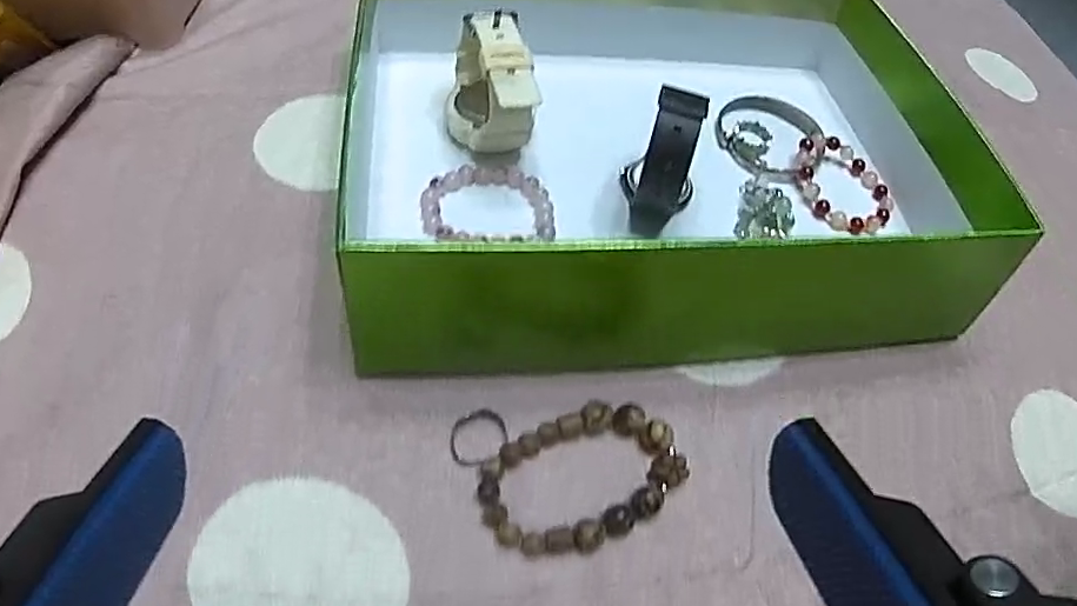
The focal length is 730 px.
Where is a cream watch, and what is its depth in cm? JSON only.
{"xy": [493, 85], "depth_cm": 29.5}
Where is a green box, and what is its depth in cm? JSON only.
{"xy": [664, 297], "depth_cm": 23.2}
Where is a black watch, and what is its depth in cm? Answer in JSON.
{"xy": [664, 161], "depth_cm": 27.6}
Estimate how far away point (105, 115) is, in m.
0.35
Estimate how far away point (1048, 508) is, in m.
0.22
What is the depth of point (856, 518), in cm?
8.1
